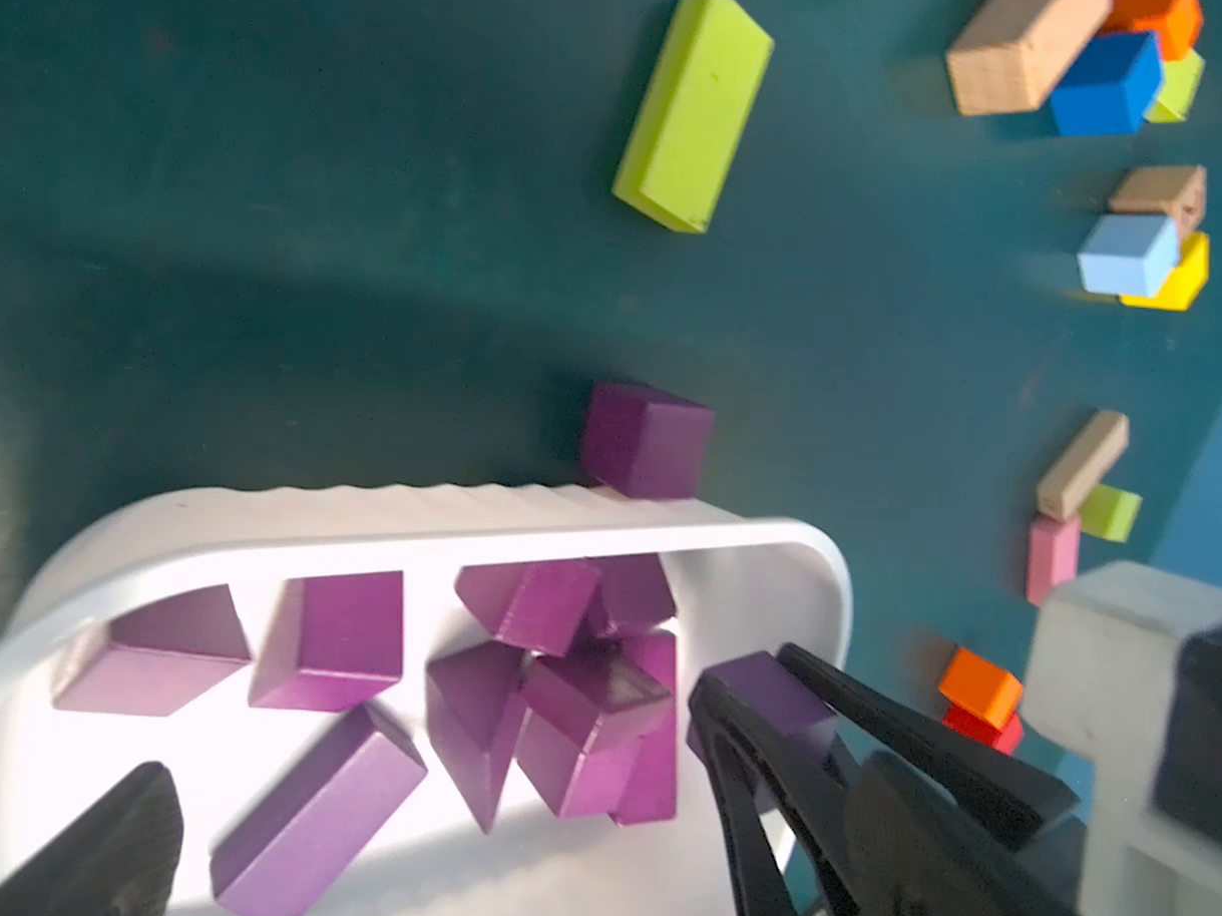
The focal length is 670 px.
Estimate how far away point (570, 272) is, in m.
0.212
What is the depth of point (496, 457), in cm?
21.5
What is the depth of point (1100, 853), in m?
0.109
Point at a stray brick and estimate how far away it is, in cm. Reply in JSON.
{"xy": [646, 439], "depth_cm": 20.7}
